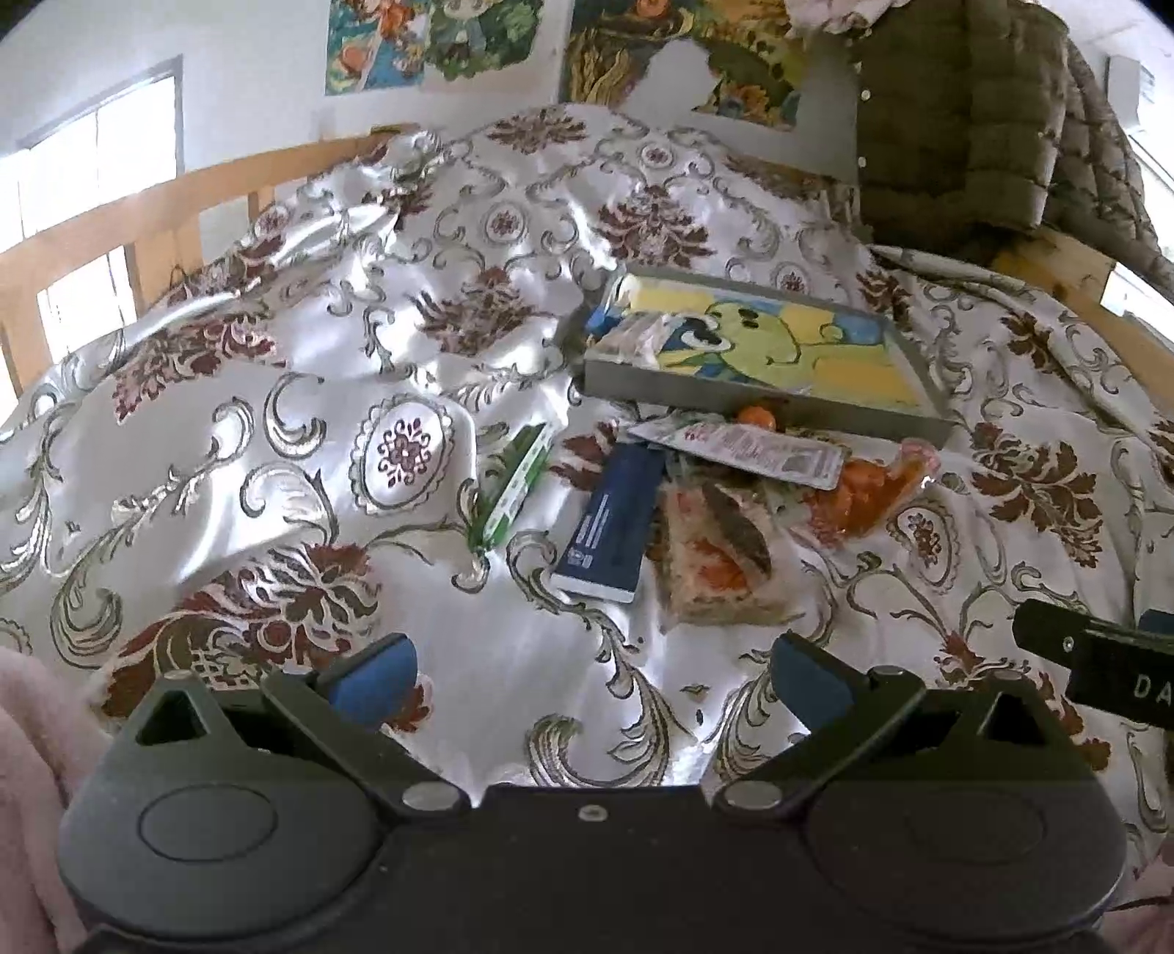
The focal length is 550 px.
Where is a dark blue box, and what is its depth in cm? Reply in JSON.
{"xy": [610, 522], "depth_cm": 32.9}
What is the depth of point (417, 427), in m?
0.33
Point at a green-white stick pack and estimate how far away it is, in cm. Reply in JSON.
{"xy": [514, 489], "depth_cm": 32.5}
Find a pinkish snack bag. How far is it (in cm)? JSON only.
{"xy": [723, 558], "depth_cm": 30.7}
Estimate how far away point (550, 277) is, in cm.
61.4
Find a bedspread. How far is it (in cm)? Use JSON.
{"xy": [294, 412], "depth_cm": 29.1}
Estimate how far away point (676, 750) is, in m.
0.22
